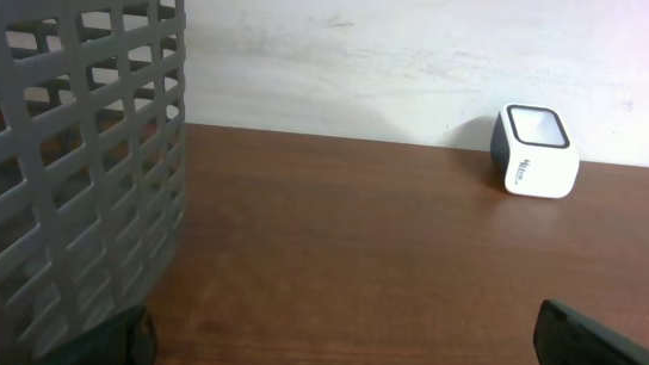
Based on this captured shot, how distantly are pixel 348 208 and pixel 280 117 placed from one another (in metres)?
0.244

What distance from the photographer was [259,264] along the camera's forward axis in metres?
0.362

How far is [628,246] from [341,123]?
416 mm

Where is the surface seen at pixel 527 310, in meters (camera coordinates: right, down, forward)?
(0.179, 0.113, 0.326)

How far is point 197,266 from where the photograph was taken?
0.355 m

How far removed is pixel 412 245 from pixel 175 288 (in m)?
0.228

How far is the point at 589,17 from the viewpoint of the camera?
0.508 m

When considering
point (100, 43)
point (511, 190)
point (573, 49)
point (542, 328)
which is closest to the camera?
point (542, 328)

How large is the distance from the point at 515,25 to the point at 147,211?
0.521 meters

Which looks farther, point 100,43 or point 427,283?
point 427,283

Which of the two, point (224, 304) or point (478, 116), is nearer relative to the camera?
point (224, 304)

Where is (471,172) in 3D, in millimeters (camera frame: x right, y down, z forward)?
(215, -15, 552)

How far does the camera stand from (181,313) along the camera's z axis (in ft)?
1.014

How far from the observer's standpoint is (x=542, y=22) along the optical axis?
51.8 cm

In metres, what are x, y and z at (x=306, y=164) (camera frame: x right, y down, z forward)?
(-0.025, -0.025, 0.541)

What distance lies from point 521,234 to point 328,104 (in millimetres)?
339

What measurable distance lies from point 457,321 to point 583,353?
0.263 m

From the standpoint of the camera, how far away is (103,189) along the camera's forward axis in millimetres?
219

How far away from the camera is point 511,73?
0.557m

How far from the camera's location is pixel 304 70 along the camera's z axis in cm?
58.9

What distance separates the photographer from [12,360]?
0.177m

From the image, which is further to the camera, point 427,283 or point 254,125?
point 254,125

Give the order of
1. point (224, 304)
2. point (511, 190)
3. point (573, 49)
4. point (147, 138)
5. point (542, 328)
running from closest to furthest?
point (542, 328)
point (147, 138)
point (224, 304)
point (511, 190)
point (573, 49)
